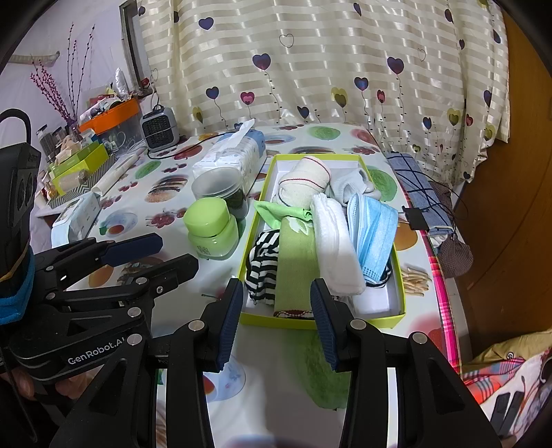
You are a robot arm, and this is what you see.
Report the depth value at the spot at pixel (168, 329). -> approx. 0.190 meters
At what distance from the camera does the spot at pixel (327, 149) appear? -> approx. 0.430 meters
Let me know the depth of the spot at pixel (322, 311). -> approx. 0.092 meters
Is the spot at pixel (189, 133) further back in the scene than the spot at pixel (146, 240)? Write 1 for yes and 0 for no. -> 1
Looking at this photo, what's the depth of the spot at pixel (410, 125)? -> approx. 0.601 meters
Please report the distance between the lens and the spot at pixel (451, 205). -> approx. 0.566 meters
